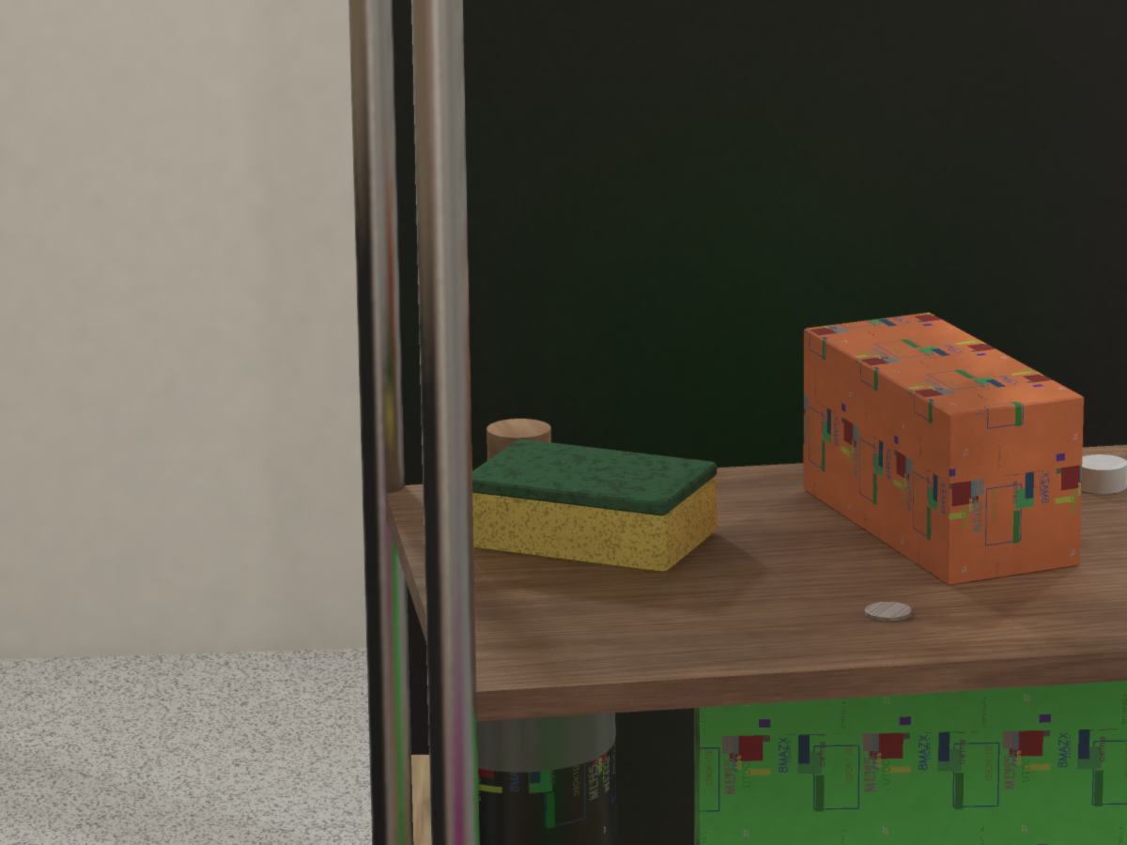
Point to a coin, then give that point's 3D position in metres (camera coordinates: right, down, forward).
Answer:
(887, 611), at (0.133, 0.078, 1.791)

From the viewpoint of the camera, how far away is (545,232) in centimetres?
252.8

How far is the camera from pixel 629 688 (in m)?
1.723

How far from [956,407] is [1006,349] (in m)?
0.748

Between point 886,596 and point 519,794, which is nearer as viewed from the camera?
point 886,596

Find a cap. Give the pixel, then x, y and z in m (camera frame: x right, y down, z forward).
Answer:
[1103, 474], at (0.240, 0.023, 1.937)

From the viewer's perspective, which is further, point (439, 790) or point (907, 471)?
point (907, 471)

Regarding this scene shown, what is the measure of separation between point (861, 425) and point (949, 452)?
0.084 meters

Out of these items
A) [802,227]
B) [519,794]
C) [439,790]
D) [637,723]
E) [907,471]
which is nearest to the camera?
[439,790]

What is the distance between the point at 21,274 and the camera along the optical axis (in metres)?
4.924

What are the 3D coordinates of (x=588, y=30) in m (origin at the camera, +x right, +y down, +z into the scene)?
(0.014, -0.224, 2.493)

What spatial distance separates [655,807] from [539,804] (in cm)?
17.4

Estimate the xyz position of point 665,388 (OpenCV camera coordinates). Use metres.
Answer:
(0.060, -0.020, 2.557)

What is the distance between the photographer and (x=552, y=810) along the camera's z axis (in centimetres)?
206.6

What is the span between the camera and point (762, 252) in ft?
8.311

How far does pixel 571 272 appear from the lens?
2.535 m

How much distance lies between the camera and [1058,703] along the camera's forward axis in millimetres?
1809

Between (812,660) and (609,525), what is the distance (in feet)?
0.461

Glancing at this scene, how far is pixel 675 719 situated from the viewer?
2.206 meters
